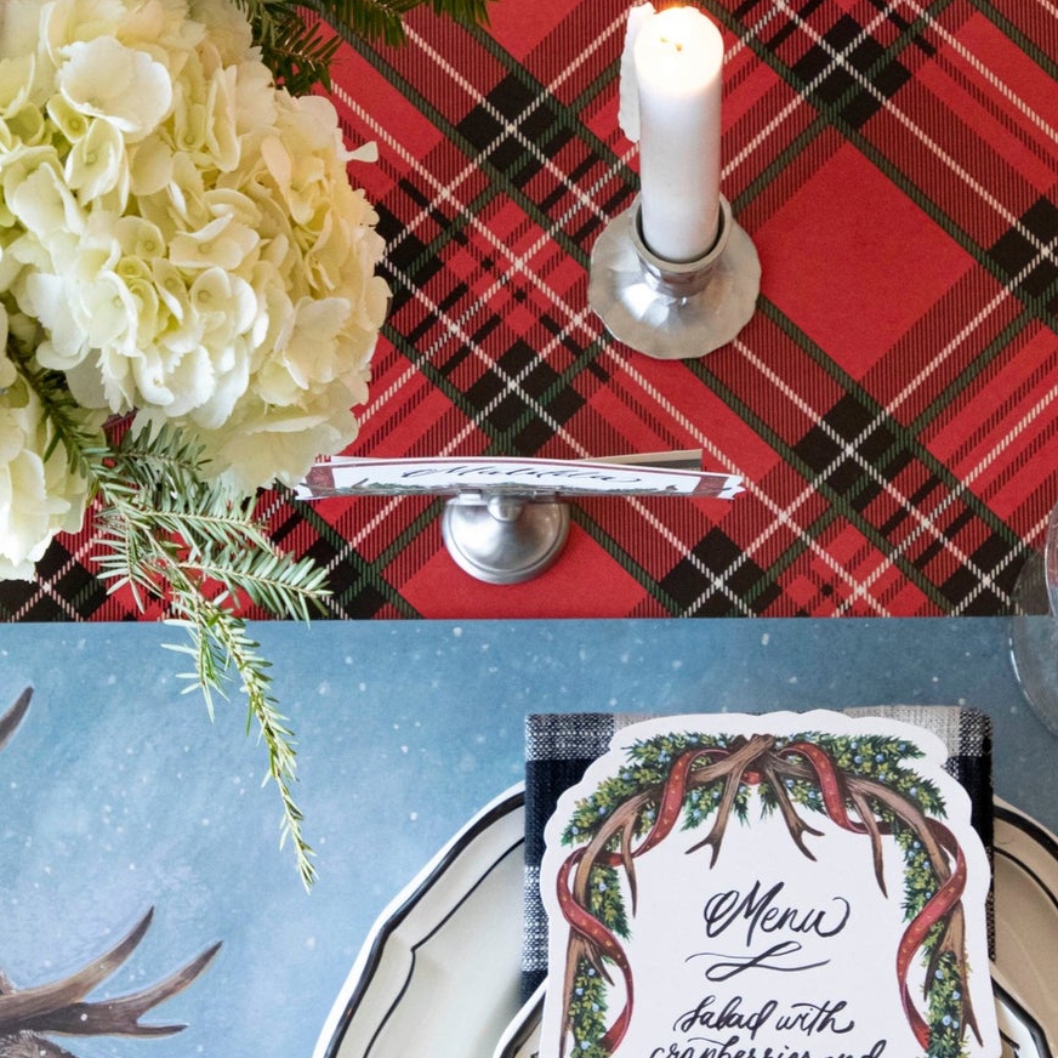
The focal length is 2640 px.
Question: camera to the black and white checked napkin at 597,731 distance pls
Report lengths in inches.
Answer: About 30 inches.

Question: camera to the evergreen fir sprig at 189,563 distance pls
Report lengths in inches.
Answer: About 24 inches.

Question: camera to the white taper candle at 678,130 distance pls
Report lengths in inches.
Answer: About 29 inches.

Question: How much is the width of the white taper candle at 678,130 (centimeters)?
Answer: Best guess: 2 centimeters.

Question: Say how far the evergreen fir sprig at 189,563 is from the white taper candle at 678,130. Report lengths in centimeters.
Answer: Around 20 centimeters, point to point.

